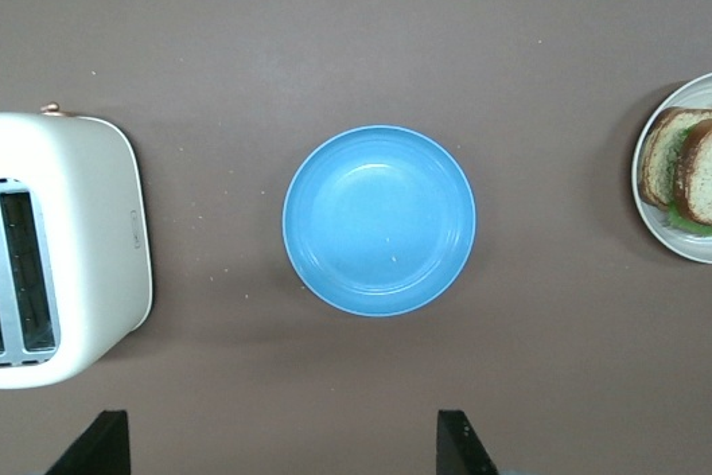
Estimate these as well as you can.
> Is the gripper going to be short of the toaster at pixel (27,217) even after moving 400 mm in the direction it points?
no
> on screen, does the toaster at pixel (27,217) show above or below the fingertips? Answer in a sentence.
The toaster at pixel (27,217) appears above the fingertips in the picture.
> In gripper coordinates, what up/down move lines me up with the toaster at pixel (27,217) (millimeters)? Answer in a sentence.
In the end effector's frame, the vertical correction needed to align with the toaster at pixel (27,217) is 43 mm up.
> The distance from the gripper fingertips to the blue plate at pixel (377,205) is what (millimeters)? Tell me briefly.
402 mm, roughly.
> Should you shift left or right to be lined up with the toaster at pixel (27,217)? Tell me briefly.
Left, I think.
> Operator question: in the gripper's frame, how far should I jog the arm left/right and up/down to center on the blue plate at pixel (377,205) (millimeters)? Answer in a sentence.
Go 72 mm to the right and 48 mm up.
